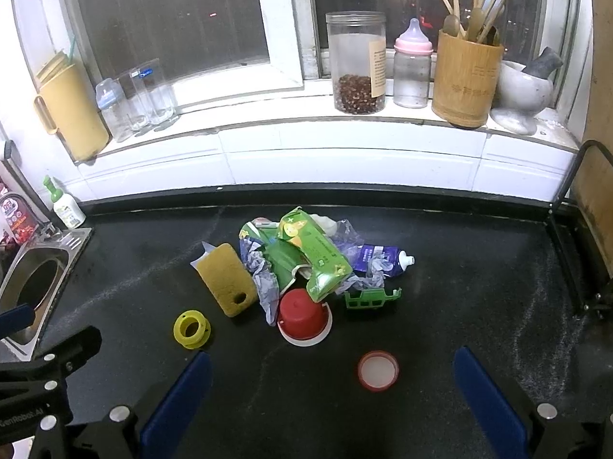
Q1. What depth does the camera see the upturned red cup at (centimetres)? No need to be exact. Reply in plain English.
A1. Seen from the camera, the upturned red cup lies at a depth of 36 centimeters.

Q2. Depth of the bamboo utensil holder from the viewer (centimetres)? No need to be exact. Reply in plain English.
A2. From the viewpoint of this photo, the bamboo utensil holder is 31 centimeters away.

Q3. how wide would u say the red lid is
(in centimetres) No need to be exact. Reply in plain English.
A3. In reality, the red lid is 5 centimeters wide.

